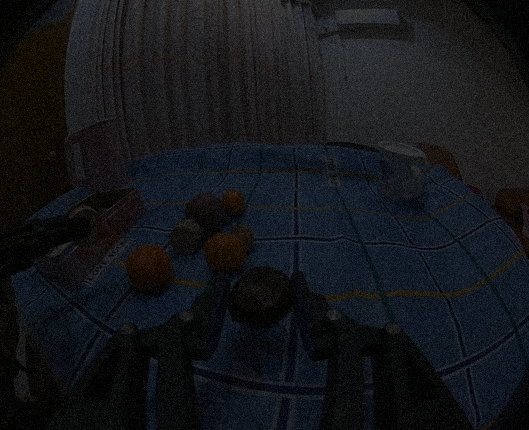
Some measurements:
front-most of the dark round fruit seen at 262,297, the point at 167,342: the point at 167,342
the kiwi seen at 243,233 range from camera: 206mm
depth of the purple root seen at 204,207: 226mm
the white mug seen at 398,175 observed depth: 284mm
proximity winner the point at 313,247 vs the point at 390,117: the point at 313,247
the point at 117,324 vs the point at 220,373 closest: the point at 220,373
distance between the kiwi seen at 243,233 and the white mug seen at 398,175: 288mm
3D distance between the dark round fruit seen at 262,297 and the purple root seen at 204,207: 152mm
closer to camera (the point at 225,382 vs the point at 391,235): the point at 225,382
